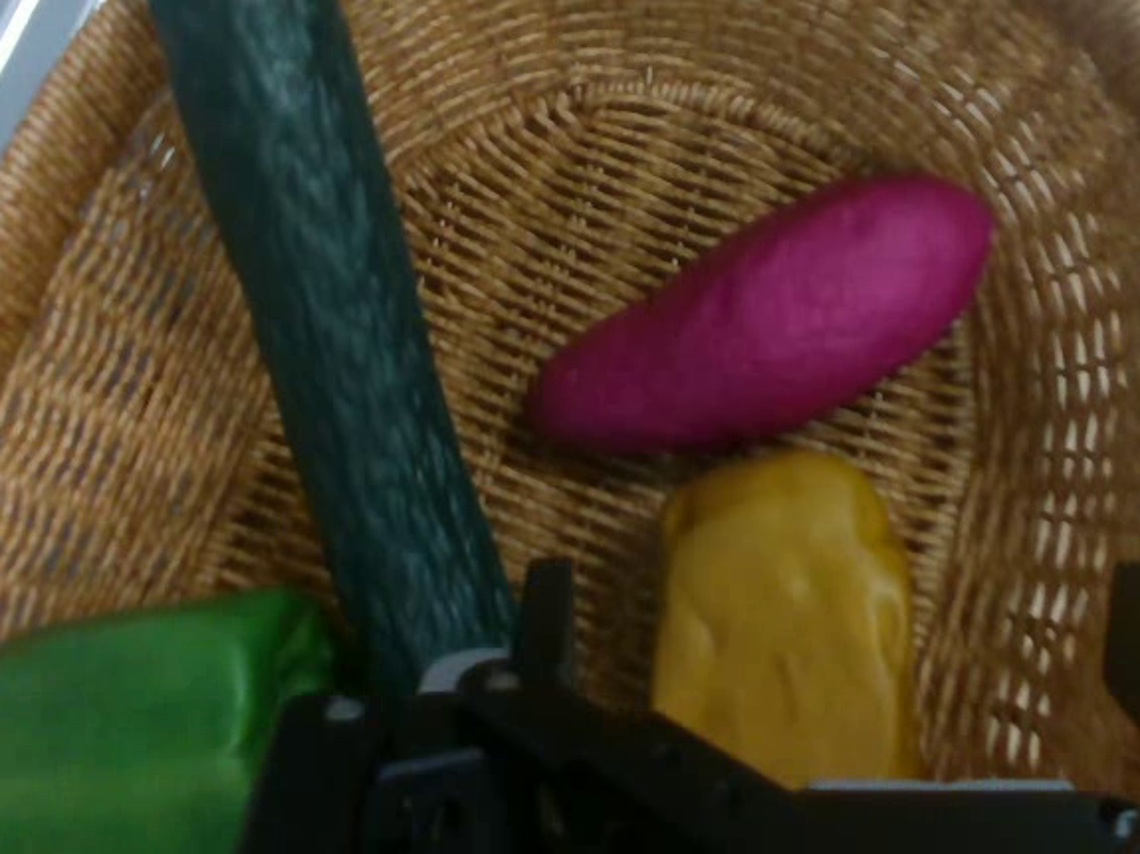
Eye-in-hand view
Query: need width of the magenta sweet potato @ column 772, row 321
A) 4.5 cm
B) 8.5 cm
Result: A) 4.5 cm
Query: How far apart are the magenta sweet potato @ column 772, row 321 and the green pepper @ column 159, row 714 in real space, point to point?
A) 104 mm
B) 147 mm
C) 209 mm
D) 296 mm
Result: B) 147 mm
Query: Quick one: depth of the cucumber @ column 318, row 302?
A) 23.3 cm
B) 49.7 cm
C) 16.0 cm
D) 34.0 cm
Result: A) 23.3 cm
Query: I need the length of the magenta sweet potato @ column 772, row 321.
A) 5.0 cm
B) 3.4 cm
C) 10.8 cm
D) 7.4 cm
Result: C) 10.8 cm
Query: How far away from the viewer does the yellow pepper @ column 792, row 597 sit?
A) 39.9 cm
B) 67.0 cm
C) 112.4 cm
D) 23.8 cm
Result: D) 23.8 cm
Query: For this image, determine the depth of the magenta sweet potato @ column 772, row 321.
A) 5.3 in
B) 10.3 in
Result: B) 10.3 in
